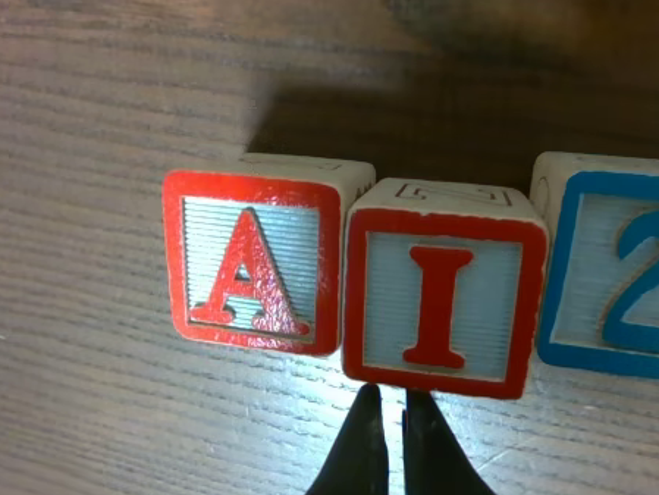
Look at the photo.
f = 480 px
- Could you figure out which of the surface at column 137, row 203 and the cube near column 251, row 260 is farther away?
- Seen from the camera, of the surface at column 137, row 203 and the cube near column 251, row 260 the further one is the surface at column 137, row 203.
- Compute the depth difference, the surface at column 204, row 435 minus the surface at column 297, row 94. Report lengths in cm.
- The depth of the surface at column 204, row 435 exceeds that of the surface at column 297, row 94 by 2.9 cm.
- How far does the surface at column 204, row 435 sit from the cube near column 251, row 260 in cm?
- The Euclidean distance from the cube near column 251, row 260 to the surface at column 204, row 435 measures 7.2 cm.
- Estimate how far from the lens the surface at column 55, row 238 is. Report lengths in cm.
- The distance from the camera to the surface at column 55, row 238 is 12.3 cm.
- How much distance lies between the surface at column 69, row 128 and the surface at column 137, row 203, point to point in cm?
- The straight-line distance between the surface at column 69, row 128 and the surface at column 137, row 203 is 2.2 cm.
